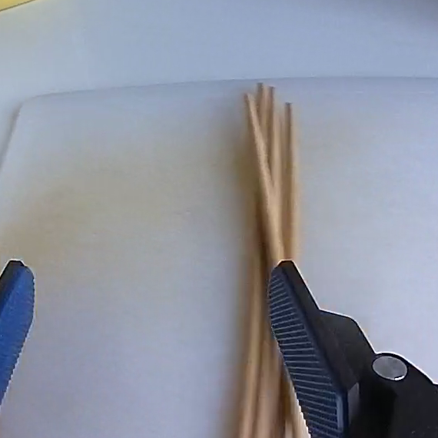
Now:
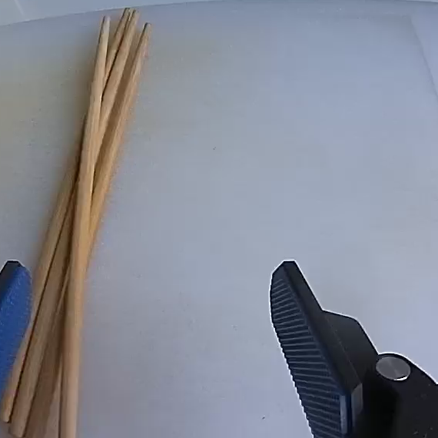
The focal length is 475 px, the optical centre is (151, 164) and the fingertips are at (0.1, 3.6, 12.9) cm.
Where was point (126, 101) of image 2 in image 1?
[294, 193]
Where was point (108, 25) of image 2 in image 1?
[253, 105]
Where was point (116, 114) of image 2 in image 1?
[289, 209]
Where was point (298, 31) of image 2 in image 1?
[424, 115]
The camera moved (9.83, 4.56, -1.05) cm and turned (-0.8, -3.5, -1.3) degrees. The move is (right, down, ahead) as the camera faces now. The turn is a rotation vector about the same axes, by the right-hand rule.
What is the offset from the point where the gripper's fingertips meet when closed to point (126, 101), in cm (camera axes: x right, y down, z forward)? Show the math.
Match in image 1: (294, 193)
Lens distortion: small
With the camera's turn undone = (294, 193) rotated by (0.8, 3.5, 1.3) degrees = (326, 191)
Parallax in x = 326 - 126 = 200 px
Pixels from centre = 326 - 151 = 175 px
Depth = (focal length * move right - pixels from centre * move ahead) / parallax = (475 * 9.83 - 175 * (-1.05)) / 200 = (4669.25 - (-183.75)) / 200 = 4853 / 200 = 24.3 cm
Right of the camera = (x - centre x) * depth / focal length = (126 - 151) * 24.3 / 475 = -1.3 cm
Down from the camera = (y - centre y) * depth / focal length = (101 - 164) * 24.3 / 475 = -3.2 cm
Offset = (right, down, depth) - fingertips = (-1.3, -3.2, 24.3) - (0.1, 3.6, 12.9) = (-1.4, -6.8, 11.4) cm
Between the fingers? no
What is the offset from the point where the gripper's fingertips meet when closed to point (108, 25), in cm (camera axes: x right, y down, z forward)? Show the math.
Match in image 1: (253, 105)
Lens distortion: small
With the camera's turn undone = (253, 105) rotated by (0.8, 3.5, 1.3) degrees = (285, 100)
Parallax in x = 285 - 108 = 177 px
Pixels from centre = 285 - 151 = 134 px
Depth = (focal length * move right - pixels from centre * move ahead) / parallax = (475 * 9.83 - 134 * (-1.05)) / 177 = (4669.25 - (-140.7)) / 177 = 4809.95 / 177 = 27.2 cm
Right of the camera ≈ -2.5 cm
Down from the camera ≈ -8.2 cm
Offset = (right, down, depth) - fingertips = (-2.5, -8.2, 27.2) - (0.1, 3.6, 12.9) = (-2.6, -11.8, 14.3) cm
Between the fingers? no
